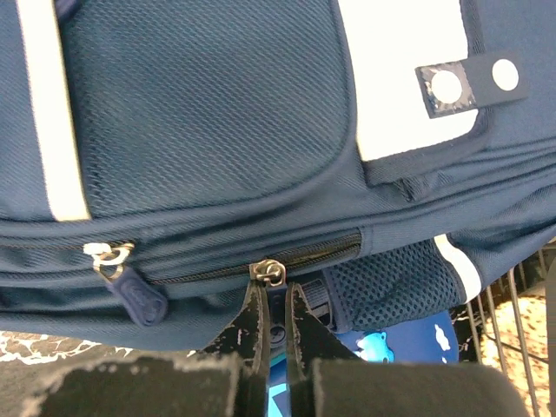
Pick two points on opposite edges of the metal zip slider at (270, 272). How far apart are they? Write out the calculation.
True span ≈ 1.3 cm
Endpoints: (249, 272), (286, 272)
Apparent span = 286 - 249 = 37 px
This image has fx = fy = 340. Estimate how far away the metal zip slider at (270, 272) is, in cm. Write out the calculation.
Depth = focal length · true span / apparent span = 340 · 1.3 / 37 = 11.9 cm
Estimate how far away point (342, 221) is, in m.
0.14
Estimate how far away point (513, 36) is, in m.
0.17
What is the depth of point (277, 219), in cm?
13.2
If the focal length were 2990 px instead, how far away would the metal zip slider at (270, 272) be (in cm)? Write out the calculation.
Depth = focal length · true span / apparent span = 2990 · 1.3 / 37 = 105.1 cm
